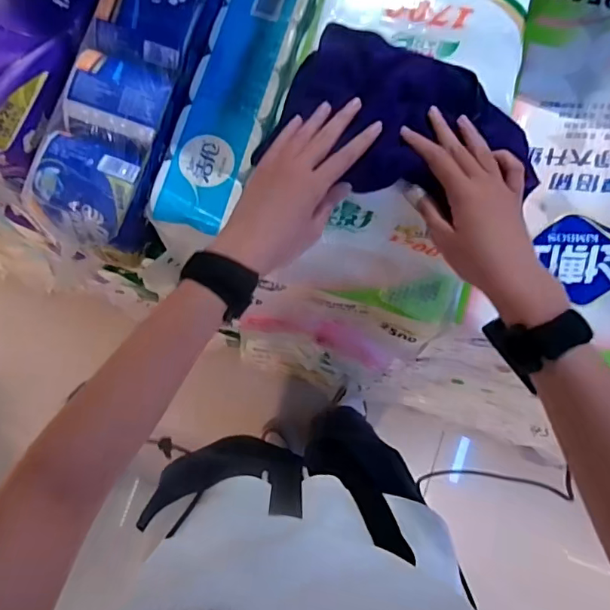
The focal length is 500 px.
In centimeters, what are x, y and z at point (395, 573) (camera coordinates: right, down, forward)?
(6.7, 20.3, 38.1)

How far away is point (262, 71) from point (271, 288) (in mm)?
255

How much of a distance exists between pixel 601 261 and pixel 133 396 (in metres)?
0.519

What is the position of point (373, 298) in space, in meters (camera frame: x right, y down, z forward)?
(0.073, -0.007, 0.554)

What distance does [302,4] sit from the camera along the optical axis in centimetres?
60.6

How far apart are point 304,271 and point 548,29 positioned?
42.4cm

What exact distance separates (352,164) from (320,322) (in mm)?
277

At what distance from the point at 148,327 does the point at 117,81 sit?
0.299 metres

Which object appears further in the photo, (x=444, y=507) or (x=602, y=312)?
(x=444, y=507)

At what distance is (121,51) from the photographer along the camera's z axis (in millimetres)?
524

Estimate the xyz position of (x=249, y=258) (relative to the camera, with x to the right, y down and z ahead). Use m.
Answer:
(-0.044, -0.036, 0.386)

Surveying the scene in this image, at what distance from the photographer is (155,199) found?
21.52 inches

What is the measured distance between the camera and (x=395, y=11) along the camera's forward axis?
487mm

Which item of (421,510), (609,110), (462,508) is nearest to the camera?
(421,510)

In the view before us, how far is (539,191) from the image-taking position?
59.1 centimetres

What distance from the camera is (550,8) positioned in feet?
2.093

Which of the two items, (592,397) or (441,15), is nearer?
(592,397)

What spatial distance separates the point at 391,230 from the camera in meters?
0.503

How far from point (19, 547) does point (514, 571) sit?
1.442 metres

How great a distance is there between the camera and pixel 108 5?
51.3 centimetres

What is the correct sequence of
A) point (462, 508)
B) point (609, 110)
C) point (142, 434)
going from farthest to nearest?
point (462, 508) > point (609, 110) > point (142, 434)

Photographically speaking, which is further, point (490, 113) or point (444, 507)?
point (444, 507)

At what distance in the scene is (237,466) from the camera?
2.013ft
